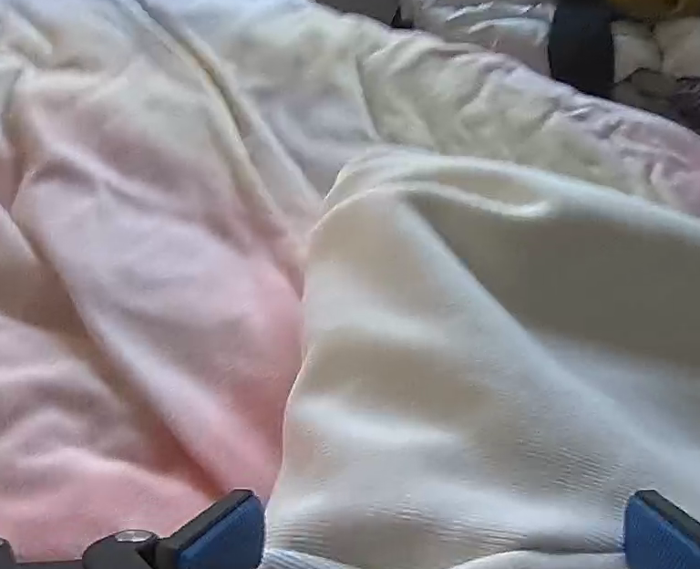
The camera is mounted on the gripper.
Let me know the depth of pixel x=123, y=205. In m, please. ~0.274 m
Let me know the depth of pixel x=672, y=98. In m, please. ~1.029 m
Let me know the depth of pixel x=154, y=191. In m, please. ~0.298 m
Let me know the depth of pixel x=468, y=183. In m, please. ~0.241 m
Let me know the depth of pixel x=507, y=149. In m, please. ~0.466 m
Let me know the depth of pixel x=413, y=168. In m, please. ~0.247 m
